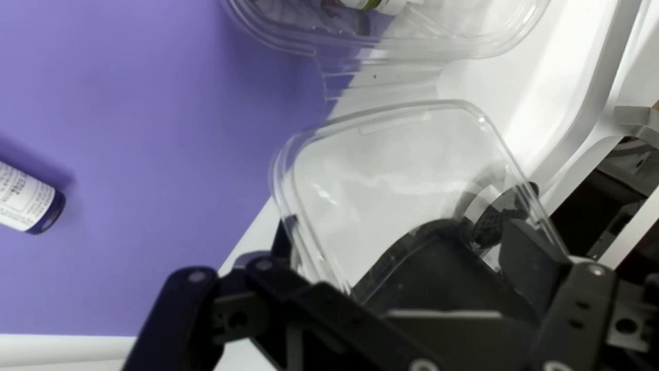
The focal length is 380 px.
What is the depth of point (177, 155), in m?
0.218
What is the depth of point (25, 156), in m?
0.180
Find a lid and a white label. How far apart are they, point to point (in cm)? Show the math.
Lid: pixel (401, 187), depth: about 34.1 cm
White label: pixel (26, 194), depth: about 17.2 cm
Difference across the image: about 20.2 cm
Depth difference = 34.1 - 17.2 = 16.9 cm
Total distance = sqrt(difference across the image^2 + depth difference^2) = sqrt(20.2^2 + 16.9^2) = 26.3 cm
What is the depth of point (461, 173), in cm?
37.4
